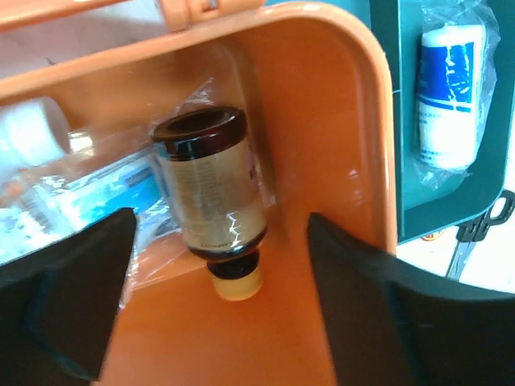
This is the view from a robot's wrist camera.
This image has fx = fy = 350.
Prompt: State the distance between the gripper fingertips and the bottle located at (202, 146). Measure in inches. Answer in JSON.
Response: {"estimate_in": 1.3}

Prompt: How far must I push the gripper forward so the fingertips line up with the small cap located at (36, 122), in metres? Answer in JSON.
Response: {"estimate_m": 0.027}

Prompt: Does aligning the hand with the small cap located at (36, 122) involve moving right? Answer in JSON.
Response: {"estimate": false}

